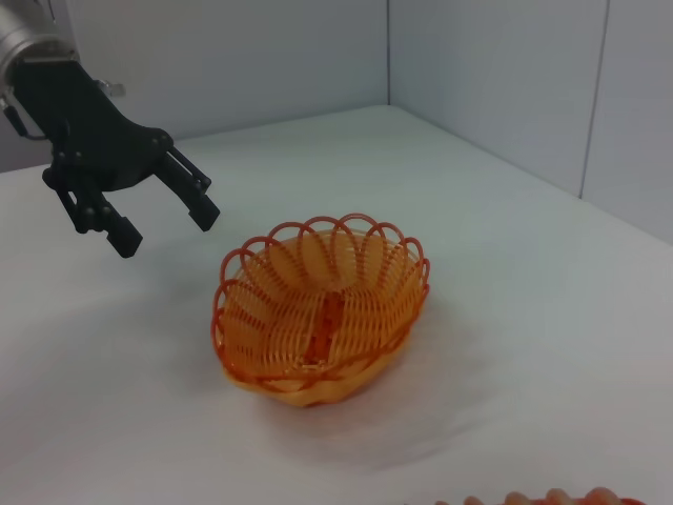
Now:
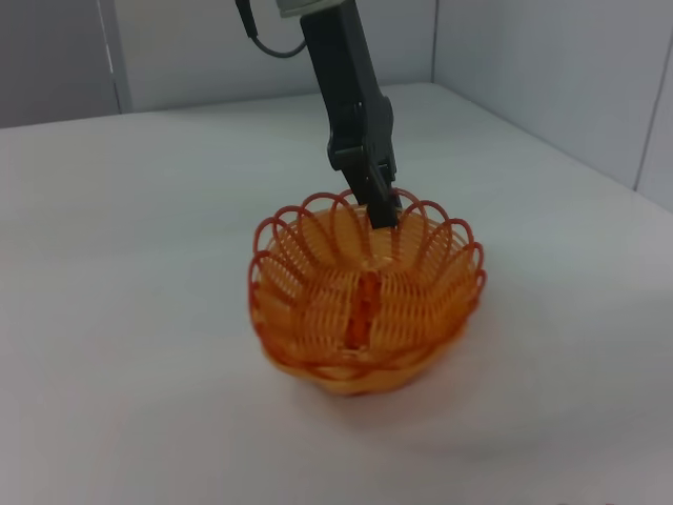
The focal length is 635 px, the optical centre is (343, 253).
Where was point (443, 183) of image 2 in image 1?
[399, 202]
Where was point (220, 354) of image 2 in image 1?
[188, 379]
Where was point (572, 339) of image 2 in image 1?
[517, 342]
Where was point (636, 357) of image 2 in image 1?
[575, 354]
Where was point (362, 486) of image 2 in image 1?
[322, 492]
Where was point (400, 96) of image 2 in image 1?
[359, 119]
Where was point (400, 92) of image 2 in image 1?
[359, 115]
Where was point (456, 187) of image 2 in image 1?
[412, 205]
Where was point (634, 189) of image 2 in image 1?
[579, 197]
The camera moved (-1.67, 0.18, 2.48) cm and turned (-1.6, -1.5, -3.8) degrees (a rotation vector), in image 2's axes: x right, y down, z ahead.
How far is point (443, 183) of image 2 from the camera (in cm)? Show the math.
In image 1: (399, 202)
Lens distortion: small
With the camera's turn undone = (399, 202) rotated by (1.6, 1.5, 3.8) degrees = (420, 188)
Parallax in x = 420 - 443 = -23 px
Pixels from centre = 420 - 343 = 77 px
Depth = (focal length · move right - pixels from centre · move ahead) / parallax = (635 · (-1.67) - 77 · 2.48) / (-23) = (-1060.45 - 190.96) / (-23) = -1251.41 / (-23) = 54.4 cm
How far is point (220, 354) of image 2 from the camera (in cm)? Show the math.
In image 1: (188, 379)
Lens distortion: small
With the camera's turn undone = (188, 379) rotated by (1.6, 1.5, 3.8) degrees = (199, 350)
Parallax in x = 199 - 220 = -21 px
Pixels from centre = 199 - 343 = -144 px
Depth = (focal length · move right - pixels from centre · move ahead) / parallax = (635 · (-1.67) - (-144) · 2.48) / (-21) = (-1060.45 - (-357.12)) / (-21) = -703.33 / (-21) = 33.5 cm
